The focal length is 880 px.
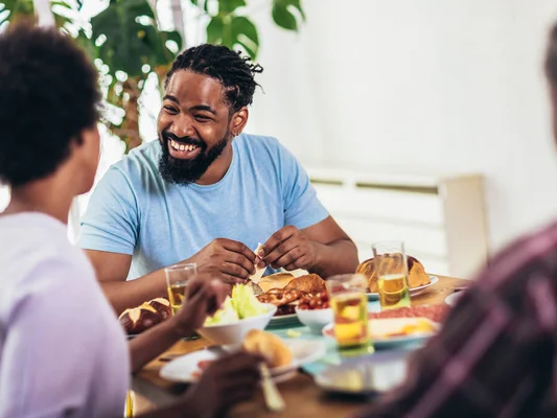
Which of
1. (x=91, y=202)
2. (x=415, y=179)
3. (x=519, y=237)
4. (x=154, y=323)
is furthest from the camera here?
(x=415, y=179)

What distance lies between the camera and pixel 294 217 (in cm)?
264

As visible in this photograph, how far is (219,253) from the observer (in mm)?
2083

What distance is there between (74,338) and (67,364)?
0.12ft

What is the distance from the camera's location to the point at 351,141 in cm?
448

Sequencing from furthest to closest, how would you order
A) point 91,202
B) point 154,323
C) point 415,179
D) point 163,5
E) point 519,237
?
point 163,5
point 415,179
point 91,202
point 154,323
point 519,237

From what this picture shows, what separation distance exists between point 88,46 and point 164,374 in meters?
2.59

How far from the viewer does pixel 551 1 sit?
3152 millimetres

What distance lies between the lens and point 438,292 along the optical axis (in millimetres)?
2002

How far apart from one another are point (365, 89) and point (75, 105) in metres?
3.07

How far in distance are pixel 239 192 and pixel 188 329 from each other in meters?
1.06

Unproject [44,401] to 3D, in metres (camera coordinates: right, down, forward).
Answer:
(-0.32, 0.26, 1.20)

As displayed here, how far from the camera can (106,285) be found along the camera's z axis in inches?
86.7

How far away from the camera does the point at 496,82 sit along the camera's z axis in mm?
3456

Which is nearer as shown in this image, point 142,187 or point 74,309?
point 74,309

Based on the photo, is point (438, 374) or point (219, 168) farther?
point (219, 168)

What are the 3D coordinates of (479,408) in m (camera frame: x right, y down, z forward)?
(0.18, 0.18, 0.81)

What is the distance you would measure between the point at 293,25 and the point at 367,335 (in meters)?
2.93

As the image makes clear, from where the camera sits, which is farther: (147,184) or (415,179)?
(415,179)

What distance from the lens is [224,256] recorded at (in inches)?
81.9

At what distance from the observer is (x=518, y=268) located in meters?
0.79

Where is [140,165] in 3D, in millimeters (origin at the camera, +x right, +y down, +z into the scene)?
(-388, -122, 2483)

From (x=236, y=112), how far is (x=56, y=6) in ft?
6.21
